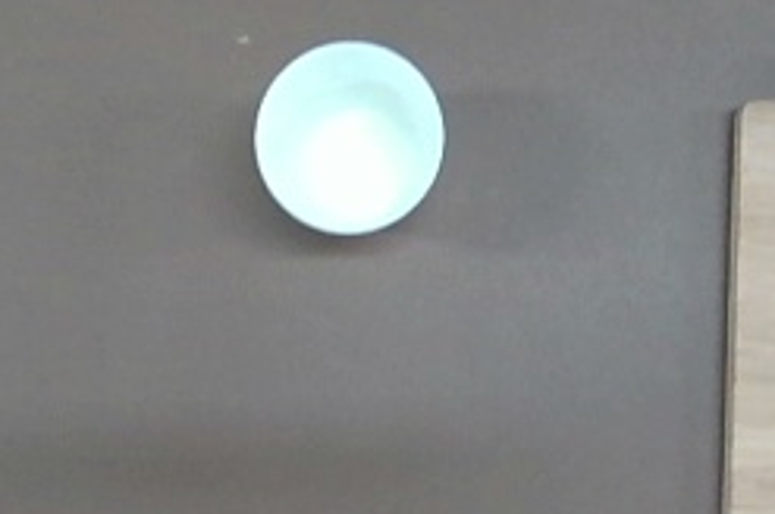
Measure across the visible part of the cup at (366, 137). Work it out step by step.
True size ≈ 7.7 cm
Edge pixels: (255, 137), (443, 137)
Size in pixels = 443 − 255 = 188 px
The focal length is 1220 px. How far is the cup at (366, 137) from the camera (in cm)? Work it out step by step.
Distance = focal length × true size / size in pixels = 1220 × 7.7 / 188 = 50.0 cm
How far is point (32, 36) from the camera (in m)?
0.578
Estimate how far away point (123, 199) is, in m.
0.579
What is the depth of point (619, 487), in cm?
56.9
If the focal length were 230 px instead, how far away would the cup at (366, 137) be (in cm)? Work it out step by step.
Distance = focal length × true size / size in pixels = 230 × 7.7 / 188 = 9.4 cm
